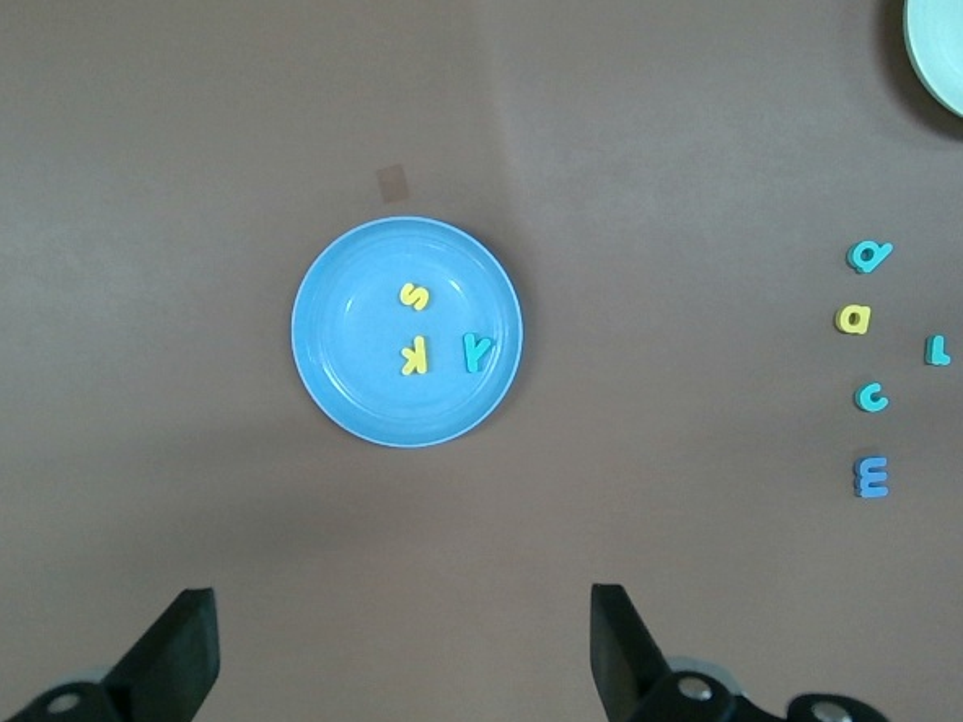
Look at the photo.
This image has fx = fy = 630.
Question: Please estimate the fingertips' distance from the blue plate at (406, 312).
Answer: About 40.7 centimeters.

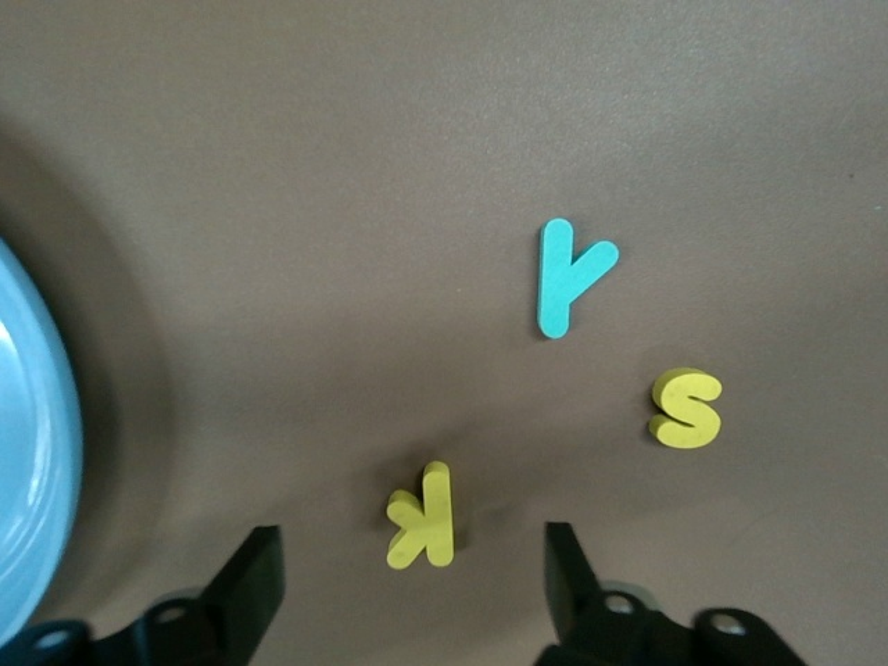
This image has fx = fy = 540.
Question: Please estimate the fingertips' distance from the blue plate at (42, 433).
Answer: About 11.8 centimeters.

